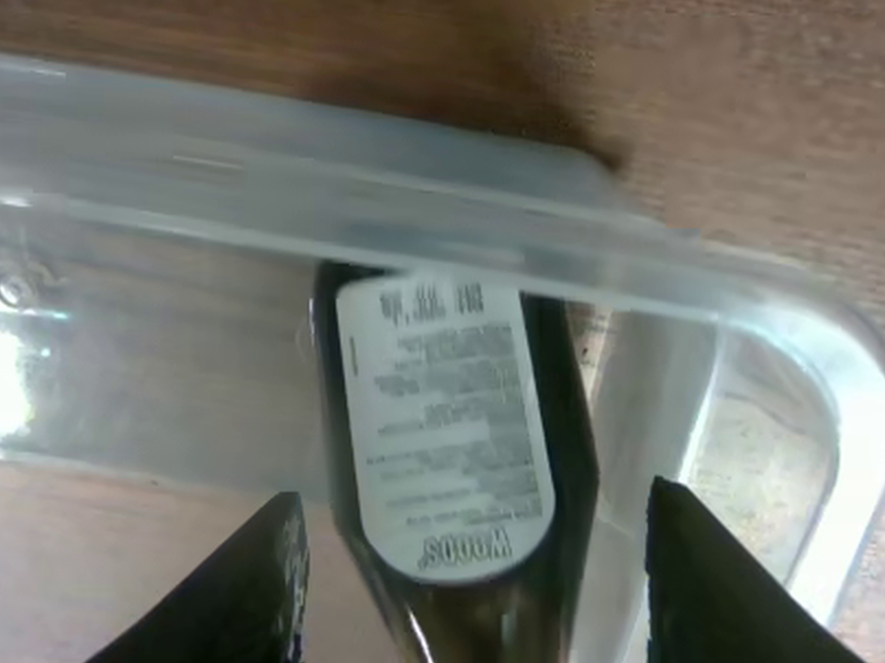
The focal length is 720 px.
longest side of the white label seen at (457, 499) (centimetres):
5
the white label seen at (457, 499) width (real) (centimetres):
3
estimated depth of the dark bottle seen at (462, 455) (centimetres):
13
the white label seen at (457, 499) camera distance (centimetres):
12
